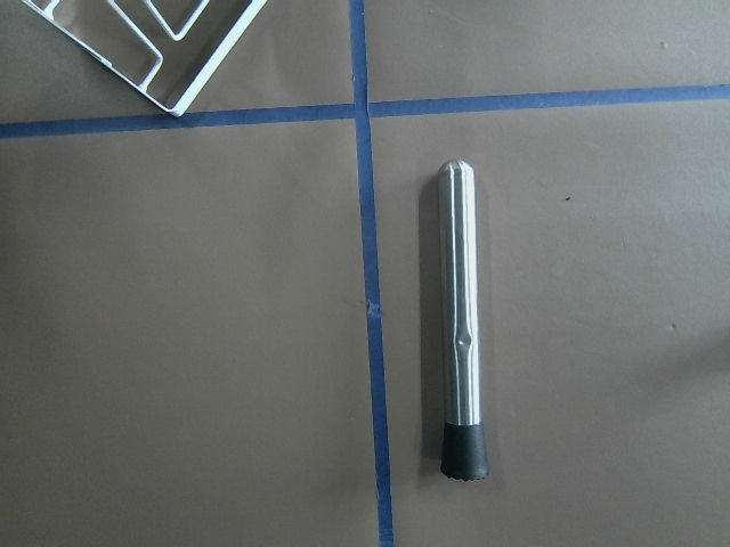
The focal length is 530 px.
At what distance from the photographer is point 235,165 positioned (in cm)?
35.5

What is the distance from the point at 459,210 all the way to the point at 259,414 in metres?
0.193

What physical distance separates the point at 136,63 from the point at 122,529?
31.6 cm

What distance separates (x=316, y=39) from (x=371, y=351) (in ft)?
0.697

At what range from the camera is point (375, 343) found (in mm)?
363

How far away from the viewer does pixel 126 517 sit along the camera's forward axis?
0.364 meters

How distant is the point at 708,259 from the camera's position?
0.364 m

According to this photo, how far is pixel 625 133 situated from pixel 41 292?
0.409 metres

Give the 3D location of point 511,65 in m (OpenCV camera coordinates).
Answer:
(0.098, -0.142, 0.356)

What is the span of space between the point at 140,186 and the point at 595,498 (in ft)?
1.245

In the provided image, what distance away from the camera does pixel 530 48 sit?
355mm

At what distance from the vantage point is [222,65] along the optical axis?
13.85 inches

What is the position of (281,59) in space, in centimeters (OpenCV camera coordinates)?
(-5.6, -14.4, 35.2)

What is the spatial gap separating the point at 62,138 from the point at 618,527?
1.528 feet

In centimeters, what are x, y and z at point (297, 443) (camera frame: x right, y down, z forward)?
(-4.7, 11.5, 36.5)

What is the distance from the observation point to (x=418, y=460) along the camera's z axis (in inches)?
14.45

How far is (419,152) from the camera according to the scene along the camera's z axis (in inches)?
14.07

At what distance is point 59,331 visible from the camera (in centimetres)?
35.7
